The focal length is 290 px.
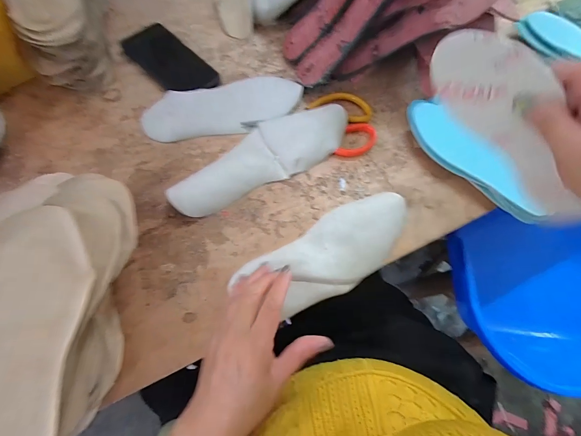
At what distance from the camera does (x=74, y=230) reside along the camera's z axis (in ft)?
0.87

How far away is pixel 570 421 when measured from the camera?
3.052 feet

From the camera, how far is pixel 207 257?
0.35 m

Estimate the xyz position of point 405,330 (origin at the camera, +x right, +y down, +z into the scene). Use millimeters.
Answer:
(175, 172, 433)

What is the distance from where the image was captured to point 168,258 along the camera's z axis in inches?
13.52

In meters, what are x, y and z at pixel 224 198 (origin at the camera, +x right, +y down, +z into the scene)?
(-0.086, -0.025, 0.373)

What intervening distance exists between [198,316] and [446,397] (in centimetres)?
28.8

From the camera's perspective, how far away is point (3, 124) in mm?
389

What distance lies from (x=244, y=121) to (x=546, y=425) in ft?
4.26

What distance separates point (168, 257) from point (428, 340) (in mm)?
381

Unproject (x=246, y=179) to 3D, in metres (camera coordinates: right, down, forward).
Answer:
(-0.058, -0.052, 0.383)

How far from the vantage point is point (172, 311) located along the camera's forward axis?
0.32m

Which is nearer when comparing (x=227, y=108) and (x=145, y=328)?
(x=145, y=328)

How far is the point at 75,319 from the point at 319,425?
9.45 inches

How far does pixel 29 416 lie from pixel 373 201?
387 millimetres

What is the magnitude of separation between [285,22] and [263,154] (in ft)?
0.94

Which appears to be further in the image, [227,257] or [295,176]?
[295,176]

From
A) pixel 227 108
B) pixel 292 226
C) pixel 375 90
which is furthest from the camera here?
pixel 375 90

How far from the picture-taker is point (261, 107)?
431 millimetres

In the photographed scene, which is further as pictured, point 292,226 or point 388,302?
point 388,302

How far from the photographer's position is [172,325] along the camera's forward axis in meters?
0.31

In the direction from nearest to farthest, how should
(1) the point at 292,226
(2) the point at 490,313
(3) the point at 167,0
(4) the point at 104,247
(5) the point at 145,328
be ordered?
1. (4) the point at 104,247
2. (5) the point at 145,328
3. (1) the point at 292,226
4. (3) the point at 167,0
5. (2) the point at 490,313

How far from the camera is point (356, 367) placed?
0.32 metres
